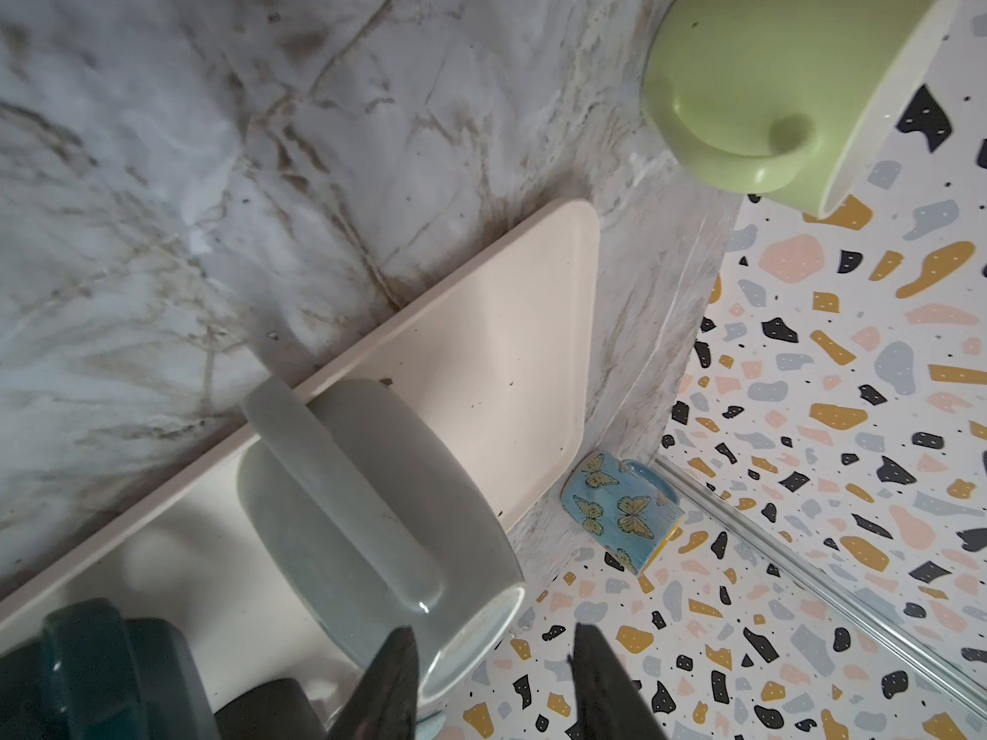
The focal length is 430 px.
Moving your eyes downward from the top of the picture, which do you hit first: the green mug seen at (777, 84) or the butterfly mug seen at (622, 504)?
[1] the butterfly mug [2] the green mug

2

When rendering a z-buffer whose values increase with distance from the camera, which has the smaller value, the butterfly mug seen at (622, 504) or the green mug seen at (777, 84)?
[1] the green mug [2] the butterfly mug

1

Which side of the photo is the green mug seen at (777, 84) not on, right or left?
[1] right [2] left

2

